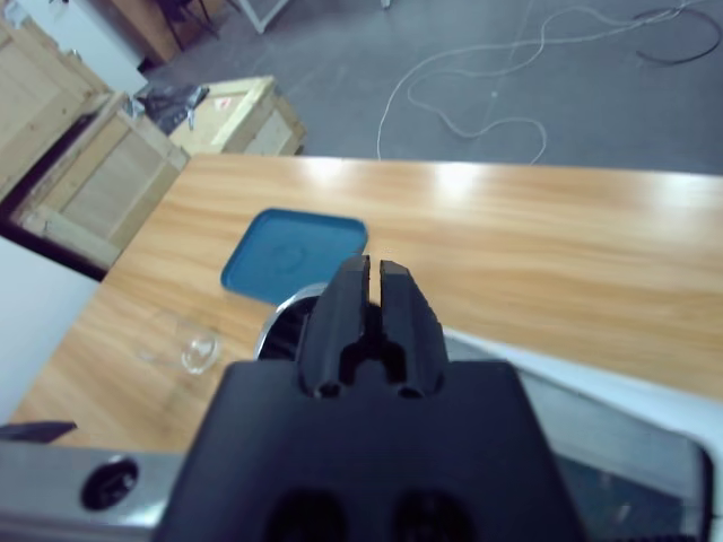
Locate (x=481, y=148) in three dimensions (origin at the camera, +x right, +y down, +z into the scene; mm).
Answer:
(498, -617, 1501)

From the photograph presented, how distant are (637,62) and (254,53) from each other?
2784mm

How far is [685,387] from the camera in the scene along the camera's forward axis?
29.5 centimetres

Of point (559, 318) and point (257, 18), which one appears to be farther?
point (257, 18)

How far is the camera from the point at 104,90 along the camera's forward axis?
2.689ft

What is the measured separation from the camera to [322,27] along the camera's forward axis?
262.6 centimetres

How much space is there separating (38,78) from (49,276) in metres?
0.43

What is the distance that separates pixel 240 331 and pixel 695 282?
55.7 centimetres

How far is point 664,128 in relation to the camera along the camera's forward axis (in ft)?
4.02

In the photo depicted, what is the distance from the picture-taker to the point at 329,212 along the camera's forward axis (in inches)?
21.91

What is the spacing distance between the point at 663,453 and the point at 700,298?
0.984 ft

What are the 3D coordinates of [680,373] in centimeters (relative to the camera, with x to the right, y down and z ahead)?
(28.4, 8.0, 30.1)

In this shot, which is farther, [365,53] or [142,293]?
[365,53]

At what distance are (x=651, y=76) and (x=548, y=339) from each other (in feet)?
5.51

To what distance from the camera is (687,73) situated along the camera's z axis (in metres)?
1.30

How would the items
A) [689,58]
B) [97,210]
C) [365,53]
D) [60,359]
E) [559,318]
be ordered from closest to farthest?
1. [559,318]
2. [60,359]
3. [97,210]
4. [689,58]
5. [365,53]

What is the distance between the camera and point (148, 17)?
310.2 cm

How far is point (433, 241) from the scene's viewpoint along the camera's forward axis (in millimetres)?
461

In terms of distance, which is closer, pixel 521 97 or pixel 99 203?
pixel 99 203

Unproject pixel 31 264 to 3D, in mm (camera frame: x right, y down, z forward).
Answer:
(-667, -42, 642)

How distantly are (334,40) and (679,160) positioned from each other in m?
2.31

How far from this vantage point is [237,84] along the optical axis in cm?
124.3

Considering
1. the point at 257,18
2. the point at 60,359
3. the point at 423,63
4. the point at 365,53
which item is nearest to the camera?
the point at 60,359
